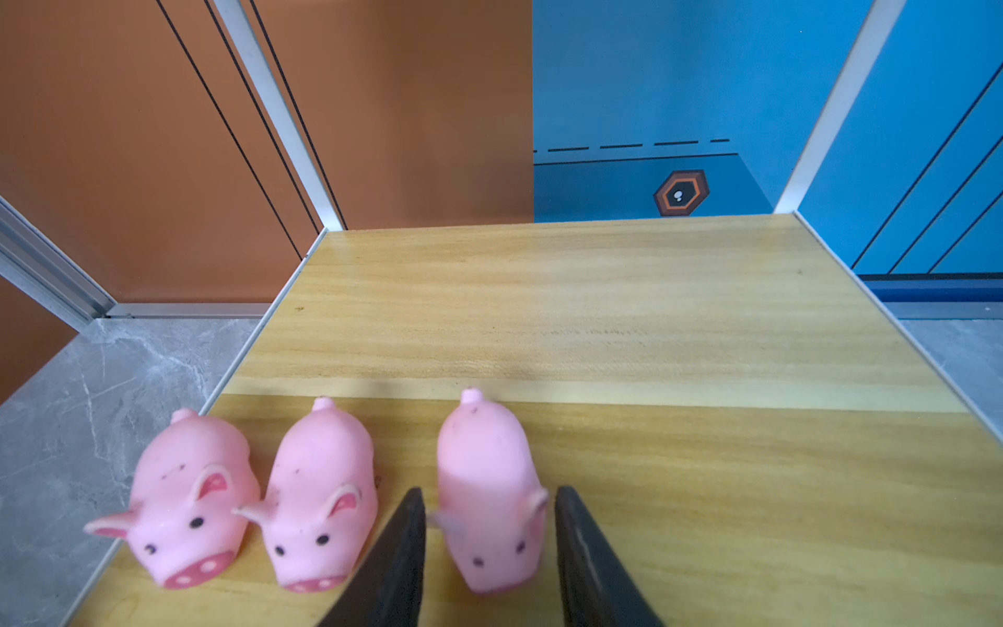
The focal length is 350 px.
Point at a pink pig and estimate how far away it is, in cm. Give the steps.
Pixel: (489, 517)
Edges: (438, 486), (547, 498)
Apparent size = sqrt((547 - 438)^2 + (498 - 486)^2) = 110 px
Actual size ≈ 2.9 cm
Distance from the camera = focal length * actual size / apparent size = 350 * 2.9 / 110 = 9.2 cm
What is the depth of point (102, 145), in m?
0.343
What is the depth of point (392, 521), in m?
0.080
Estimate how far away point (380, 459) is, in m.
0.130
